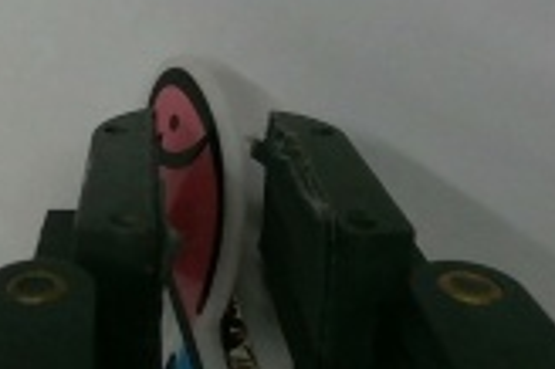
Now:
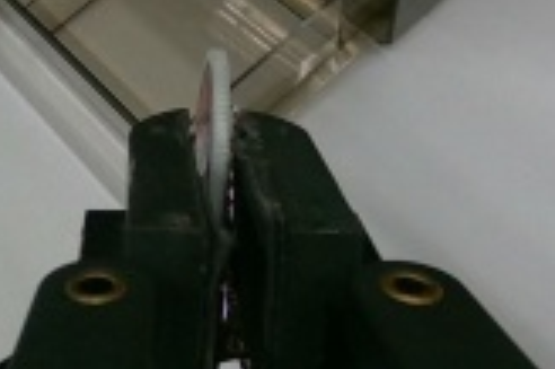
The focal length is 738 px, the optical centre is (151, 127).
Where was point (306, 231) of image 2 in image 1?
on the gripper
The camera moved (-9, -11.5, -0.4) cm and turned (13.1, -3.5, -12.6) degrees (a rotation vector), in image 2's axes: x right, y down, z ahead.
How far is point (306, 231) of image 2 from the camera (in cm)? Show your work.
In image 1: it moves with the camera, so can't triangulate
Depth by eye ≈ 7.3 cm
